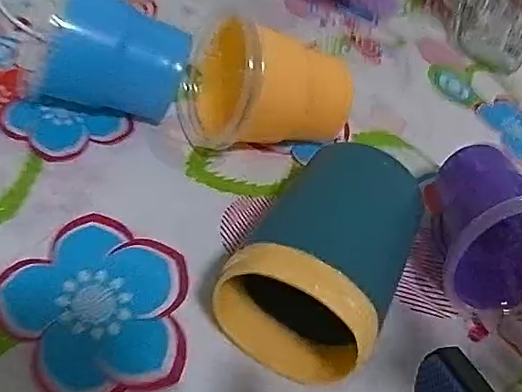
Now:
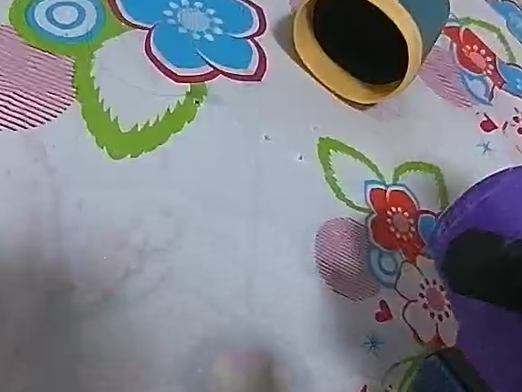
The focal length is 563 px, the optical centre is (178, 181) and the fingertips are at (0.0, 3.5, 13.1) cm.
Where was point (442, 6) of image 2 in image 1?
[410, 214]
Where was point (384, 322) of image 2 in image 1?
out of view
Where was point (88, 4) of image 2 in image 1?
out of view
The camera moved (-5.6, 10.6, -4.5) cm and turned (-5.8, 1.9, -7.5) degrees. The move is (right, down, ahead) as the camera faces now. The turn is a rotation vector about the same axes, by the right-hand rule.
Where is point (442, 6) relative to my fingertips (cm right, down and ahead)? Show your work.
In image 1: (410, 214)
Lens distortion: too large to triangulate
Depth ≈ 29.3 cm
Right of the camera ≈ 15.5 cm
Down from the camera ≈ -10.2 cm
From the fingertips = (right, down, depth) - fingertips = (15.5, -10.2, 29.3) - (0.0, 3.5, 13.1) = (15.5, -13.7, 16.2) cm
Would the fingertips close on that exact spot? no
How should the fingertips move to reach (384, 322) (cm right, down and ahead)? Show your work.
In image 1: out of view, so can't triangulate
Depth ≈ 20.3 cm
Right of the camera ≈ 8.0 cm
Down from the camera ≈ 5.5 cm
From the fingertips = (right, down, depth) - fingertips = (8.0, 5.5, 20.3) - (0.0, 3.5, 13.1) = (8.0, 2.0, 7.2) cm
Would the fingertips close on that exact spot? no
